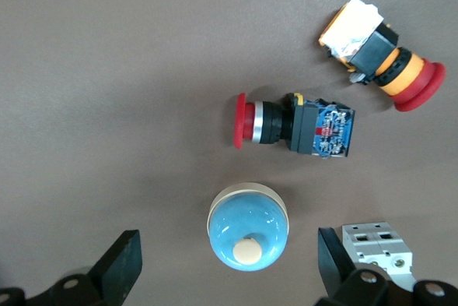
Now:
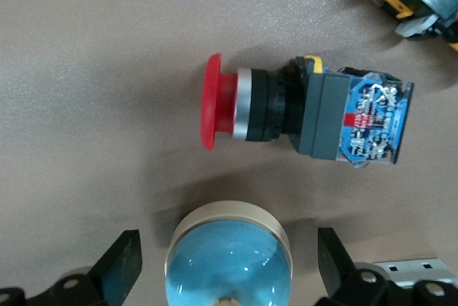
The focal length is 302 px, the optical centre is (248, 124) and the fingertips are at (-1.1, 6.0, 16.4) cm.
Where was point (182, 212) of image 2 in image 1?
[217, 189]
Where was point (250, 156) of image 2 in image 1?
[261, 153]
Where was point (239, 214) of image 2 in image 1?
[254, 190]
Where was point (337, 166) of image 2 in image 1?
[312, 158]
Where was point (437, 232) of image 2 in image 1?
[383, 204]
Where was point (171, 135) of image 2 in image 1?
[212, 140]
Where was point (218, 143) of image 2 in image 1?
[243, 145]
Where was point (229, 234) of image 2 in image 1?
[248, 201]
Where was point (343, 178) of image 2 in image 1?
[316, 165]
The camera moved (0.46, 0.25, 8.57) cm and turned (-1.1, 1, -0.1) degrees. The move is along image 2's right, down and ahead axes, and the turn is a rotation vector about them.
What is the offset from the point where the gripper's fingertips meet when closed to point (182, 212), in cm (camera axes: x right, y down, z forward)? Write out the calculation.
Match in image 1: (217, 189)
Lens distortion: small
With the camera's turn undone = (217, 189) rotated by (1.1, -1, 0.1) degrees = (212, 183)
Parallax in x = 212 − 182 = 30 px
Pixels from centre = 212 − 248 = -36 px
Depth = (focal length × move right − pixels from centre × move ahead) ÷ parallax = (302 × 0.46 − (-36) × 8.57) ÷ 30 = (138.92 − (-308.52)) ÷ 30 = 447.44 ÷ 30 = 14.9 cm
Right of the camera = (x − centre x) × depth ÷ focal length = (182 − 248) × 14.9 ÷ 302 = -3.3 cm
Down from the camera = (y − centre y) × depth ÷ focal length = (212 − 124) × 14.9 ÷ 302 = 4.3 cm
From the fingertips = (right, down, depth) − fingertips = (-3.3, 4.3, 14.9) − (-1.1, 6.0, 16.4) = (-2.2, -1.7, -1.5) cm
Between the fingers? no
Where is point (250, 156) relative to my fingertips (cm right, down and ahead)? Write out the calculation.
Match in image 1: (261, 153)
Lens distortion: small
With the camera's turn undone = (261, 153) rotated by (1.1, -1, 0.1) degrees = (256, 147)
Parallax in y = 147 − 156 = -9 px, too small to triangulate
Estimated depth ≈ 14.6 cm
Right of the camera = (x − centre x) × depth ÷ focal length = (250 − 248) × 14.6 ÷ 302 = 0.1 cm
Down from the camera = (y − centre y) × depth ÷ focal length = (156 − 124) × 14.6 ÷ 302 = 1.5 cm
From the fingertips = (right, down, depth) − fingertips = (0.1, 1.5, 14.6) − (-1.1, 6.0, 16.4) = (1.2, -4.5, -1.8) cm
Between the fingers? no
